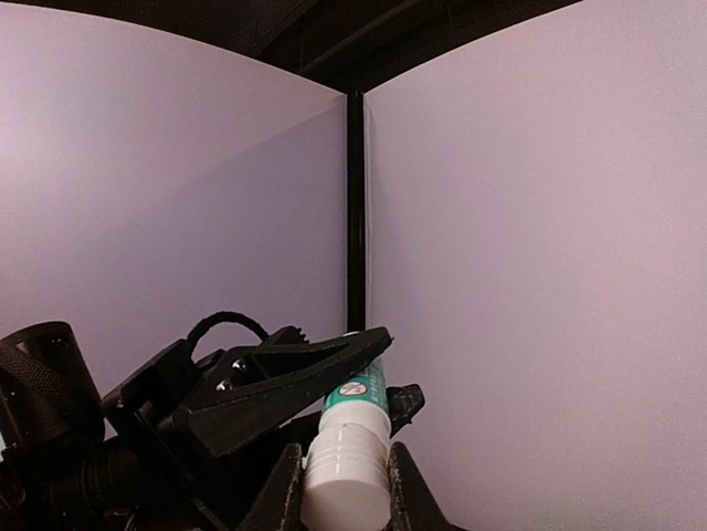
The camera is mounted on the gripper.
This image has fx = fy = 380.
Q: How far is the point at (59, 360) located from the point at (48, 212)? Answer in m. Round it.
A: roughly 0.44 m
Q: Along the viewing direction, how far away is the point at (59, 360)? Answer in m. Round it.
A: About 0.15 m from the camera.
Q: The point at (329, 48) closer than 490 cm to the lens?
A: Yes.
